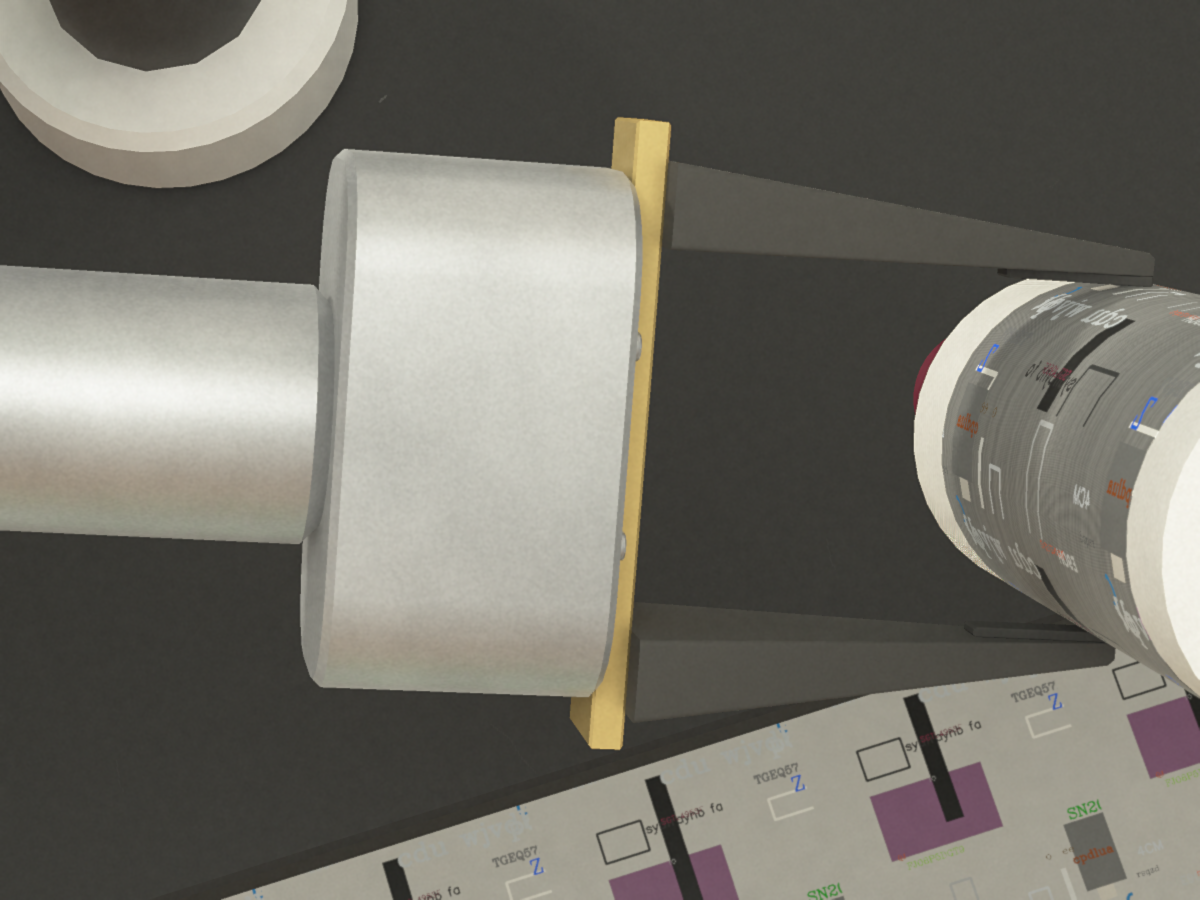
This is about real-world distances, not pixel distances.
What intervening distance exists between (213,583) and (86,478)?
30.2cm

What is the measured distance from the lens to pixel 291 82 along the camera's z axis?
774 millimetres

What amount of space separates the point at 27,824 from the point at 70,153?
0.600 feet

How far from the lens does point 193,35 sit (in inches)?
29.85

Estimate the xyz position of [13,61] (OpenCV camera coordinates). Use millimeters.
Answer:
(-158, -104, 774)

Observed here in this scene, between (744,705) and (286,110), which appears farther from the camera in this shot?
(286,110)

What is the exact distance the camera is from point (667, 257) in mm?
796

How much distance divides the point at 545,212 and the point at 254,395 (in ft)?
0.186

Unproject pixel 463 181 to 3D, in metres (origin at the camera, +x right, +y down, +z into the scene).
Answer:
(-0.023, -0.044, 0.477)

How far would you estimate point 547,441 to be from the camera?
47.6 cm

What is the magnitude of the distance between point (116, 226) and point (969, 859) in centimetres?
94.0

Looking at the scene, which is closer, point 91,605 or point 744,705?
point 744,705

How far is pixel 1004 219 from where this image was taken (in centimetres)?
80.0

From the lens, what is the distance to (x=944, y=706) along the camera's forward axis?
5.402 ft

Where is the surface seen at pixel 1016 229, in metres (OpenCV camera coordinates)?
(0.073, -0.039, 0.505)

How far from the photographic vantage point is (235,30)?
77.1 cm

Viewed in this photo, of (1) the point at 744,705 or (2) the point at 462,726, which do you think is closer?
(1) the point at 744,705

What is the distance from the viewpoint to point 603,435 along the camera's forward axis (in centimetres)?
47.8

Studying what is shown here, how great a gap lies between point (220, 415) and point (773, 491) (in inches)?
12.85

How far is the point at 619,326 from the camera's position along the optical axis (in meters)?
0.475

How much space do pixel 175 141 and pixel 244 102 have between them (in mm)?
21
